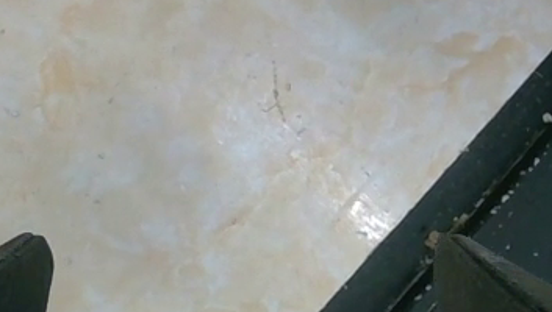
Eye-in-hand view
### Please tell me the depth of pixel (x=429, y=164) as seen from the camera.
374mm

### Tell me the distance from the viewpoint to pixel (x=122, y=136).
330mm

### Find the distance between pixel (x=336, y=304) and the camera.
352mm

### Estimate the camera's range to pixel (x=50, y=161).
319mm

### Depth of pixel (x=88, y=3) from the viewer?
333mm

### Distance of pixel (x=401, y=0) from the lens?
381mm

